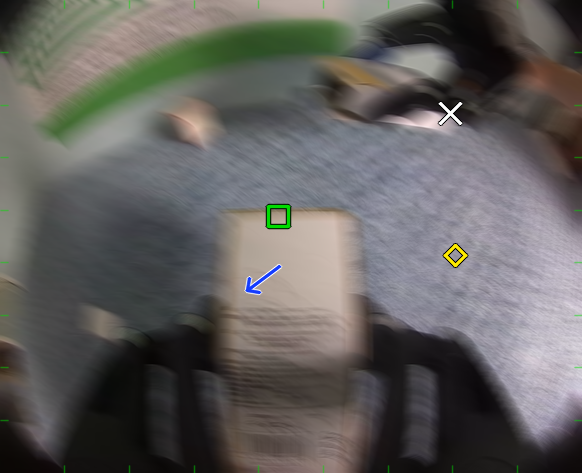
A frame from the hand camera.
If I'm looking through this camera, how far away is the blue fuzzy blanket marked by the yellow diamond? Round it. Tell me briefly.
Looks like 0.16 meters.
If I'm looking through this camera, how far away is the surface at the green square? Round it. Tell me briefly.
0.07 meters from the camera.
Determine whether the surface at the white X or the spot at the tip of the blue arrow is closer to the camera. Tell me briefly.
The spot at the tip of the blue arrow is in front.
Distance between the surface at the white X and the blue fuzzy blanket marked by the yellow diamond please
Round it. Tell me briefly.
Roughly 0.12 meters in a straight line.
